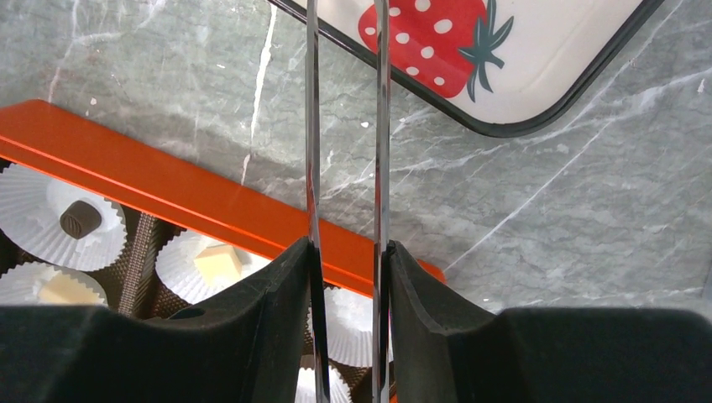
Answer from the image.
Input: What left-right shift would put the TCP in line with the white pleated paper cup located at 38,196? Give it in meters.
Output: Left: 0.217 m
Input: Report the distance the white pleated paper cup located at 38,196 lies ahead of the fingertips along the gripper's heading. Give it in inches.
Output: About 3.1 in
